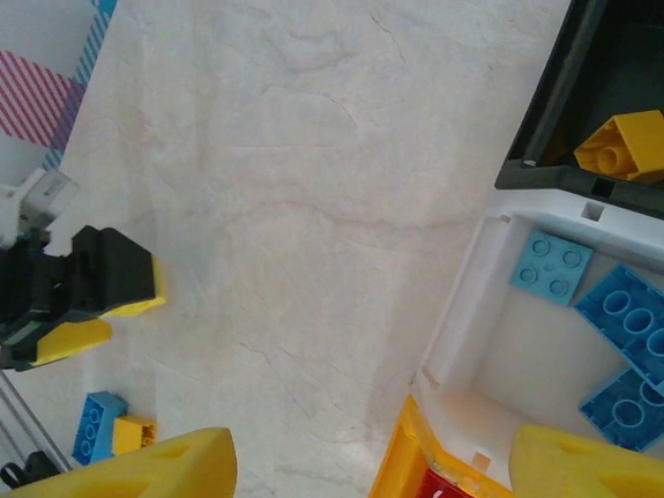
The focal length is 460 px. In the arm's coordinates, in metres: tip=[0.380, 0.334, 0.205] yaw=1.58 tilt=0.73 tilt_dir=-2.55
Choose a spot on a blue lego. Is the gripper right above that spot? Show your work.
Blue lego: pixel (552, 262)
Going straight down, the gripper lands at: (516, 378)
Error right in the image ~ 0.025 m
Error up in the image ~ 0.061 m
Image right, in the arm's axes = (cos(yaw), sin(yaw)) = (cos(1.58), sin(1.58)) = (-0.009, 1.000)
Image up, in the arm's axes = (-sin(yaw), cos(yaw)) = (-1.000, -0.009)
Move = error right * image right + error up * image up = 0.025 * (-0.009, 1.000) + 0.061 * (-1.000, -0.009) = (-0.061, 0.024) m
Goal = tip + move = (0.380, 0.334) + (-0.061, 0.024) = (0.319, 0.358) m
Distance to move = sqrt((-0.061)**2 + 0.024**2) = 0.066 m
Lined up (within 0.02 m)? 0.066 >= 0.02, so no
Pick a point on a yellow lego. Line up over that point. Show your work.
Yellow lego: pixel (134, 432)
Going straight down, the gripper lands at: (516, 378)
Error right in the image ~ -0.324 m
Error up in the image ~ -0.054 m
Image right, in the arm's axes = (cos(yaw), sin(yaw)) = (cos(1.58), sin(1.58)) = (-0.009, 1.000)
Image up, in the arm's axes = (-sin(yaw), cos(yaw)) = (-1.000, -0.009)
Move = error right * image right + error up * image up = -0.324 * (-0.009, 1.000) + (-0.054) * (-1.000, -0.009) = (0.057, -0.324) m
Goal = tip + move = (0.380, 0.334) + (0.057, -0.324) = (0.437, 0.010) m
Distance to move = sqrt(0.057**2 + (-0.324)**2) = 0.329 m
Already lined up (within 0.02 m)? 0.329 >= 0.02, so no
